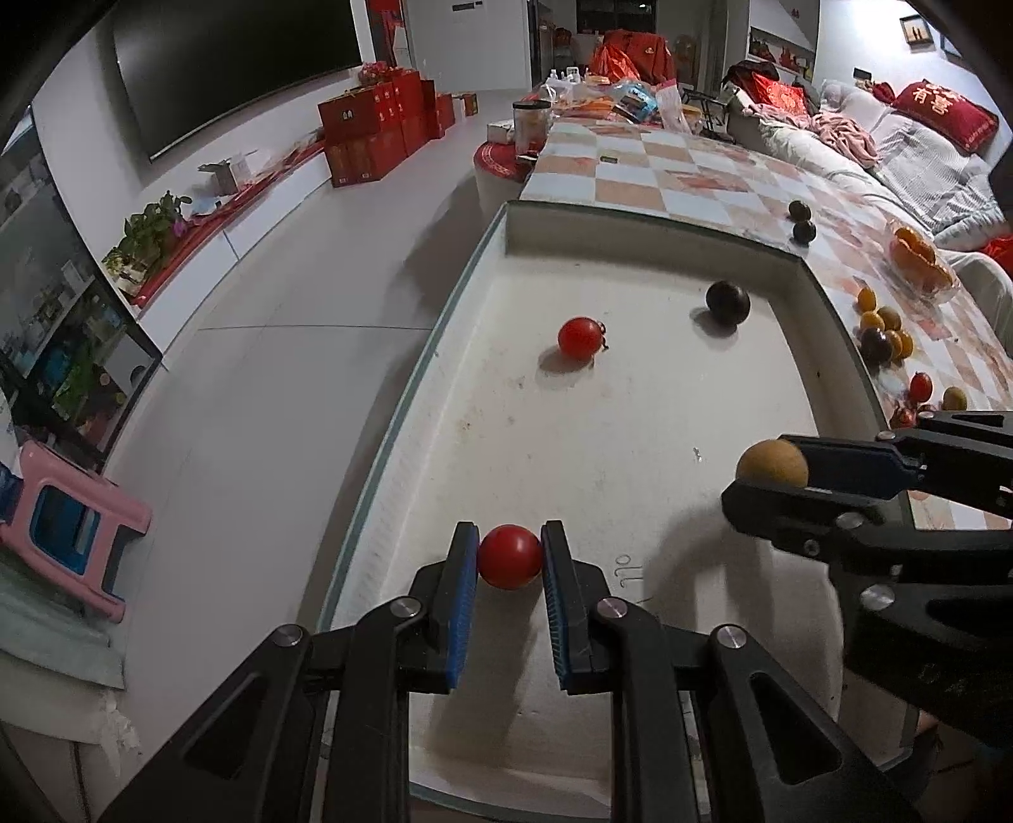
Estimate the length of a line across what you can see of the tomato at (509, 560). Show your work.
True size ≈ 2.0 cm
Endpoints: (509, 524), (509, 589)
Size in pixels = 589 - 524 = 65 px
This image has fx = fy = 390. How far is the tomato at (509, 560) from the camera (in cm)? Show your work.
Distance from the camera = focal length * true size / size in pixels = 390 * 2.0 / 65 = 12.0 cm
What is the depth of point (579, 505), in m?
0.143
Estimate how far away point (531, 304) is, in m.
0.210
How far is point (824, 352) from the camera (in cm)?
17.1
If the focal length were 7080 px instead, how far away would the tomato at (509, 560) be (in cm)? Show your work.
Distance from the camera = focal length * true size / size in pixels = 7080 * 2.0 / 65 = 217.8 cm
